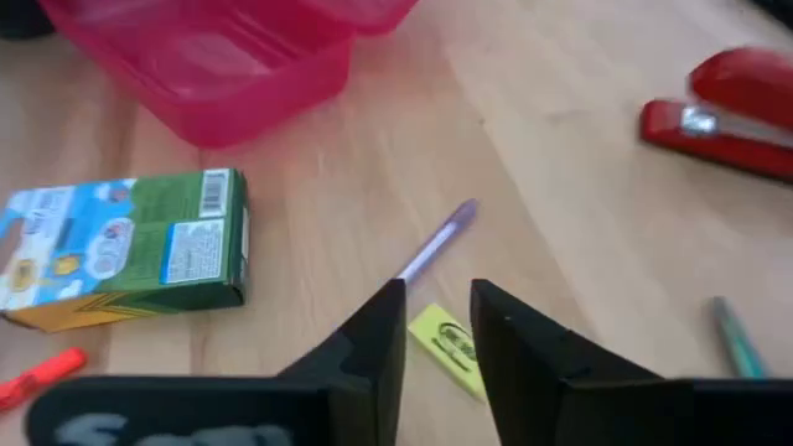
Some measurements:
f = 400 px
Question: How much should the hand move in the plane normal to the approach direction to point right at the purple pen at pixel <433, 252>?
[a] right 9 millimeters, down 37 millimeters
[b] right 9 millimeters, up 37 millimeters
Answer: a

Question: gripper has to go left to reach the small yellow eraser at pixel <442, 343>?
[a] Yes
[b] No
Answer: b

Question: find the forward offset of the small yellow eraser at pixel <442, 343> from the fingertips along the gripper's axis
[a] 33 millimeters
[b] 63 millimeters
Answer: b

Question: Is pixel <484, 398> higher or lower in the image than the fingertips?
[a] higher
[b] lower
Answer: b

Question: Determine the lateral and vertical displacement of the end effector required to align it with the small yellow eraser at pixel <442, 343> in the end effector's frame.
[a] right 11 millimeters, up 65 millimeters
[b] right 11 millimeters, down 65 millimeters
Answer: b

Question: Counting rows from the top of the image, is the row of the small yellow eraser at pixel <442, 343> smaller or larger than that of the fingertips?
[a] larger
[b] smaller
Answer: a

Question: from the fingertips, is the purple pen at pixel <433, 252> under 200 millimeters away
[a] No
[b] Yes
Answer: b

